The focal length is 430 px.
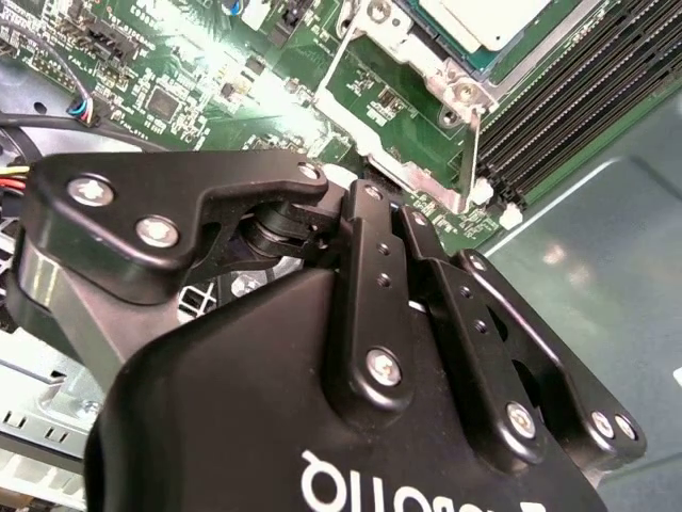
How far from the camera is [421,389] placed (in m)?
0.079

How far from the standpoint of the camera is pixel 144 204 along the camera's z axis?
0.255 feet

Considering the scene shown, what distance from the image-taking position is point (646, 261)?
0.557ft

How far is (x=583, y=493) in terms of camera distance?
3.11 inches

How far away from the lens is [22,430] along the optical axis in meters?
0.198

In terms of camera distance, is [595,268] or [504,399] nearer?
[504,399]

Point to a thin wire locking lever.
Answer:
(474, 149)

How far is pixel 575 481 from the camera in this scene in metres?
0.080

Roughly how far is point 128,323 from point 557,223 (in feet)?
0.592

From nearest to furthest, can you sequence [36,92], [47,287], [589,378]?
[47,287]
[589,378]
[36,92]

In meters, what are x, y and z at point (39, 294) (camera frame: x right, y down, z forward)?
(-0.054, 0.007, 0.076)

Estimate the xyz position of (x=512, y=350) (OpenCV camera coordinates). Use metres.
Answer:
(0.045, 0.025, 0.109)

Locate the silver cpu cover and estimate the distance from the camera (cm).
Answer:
[448,76], 16.5 cm

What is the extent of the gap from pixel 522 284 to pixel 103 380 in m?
0.169

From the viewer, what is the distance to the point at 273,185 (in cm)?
10.7

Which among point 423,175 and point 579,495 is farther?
point 423,175

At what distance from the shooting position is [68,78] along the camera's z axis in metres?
0.178

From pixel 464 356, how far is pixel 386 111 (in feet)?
0.413

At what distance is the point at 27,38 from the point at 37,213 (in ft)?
0.491
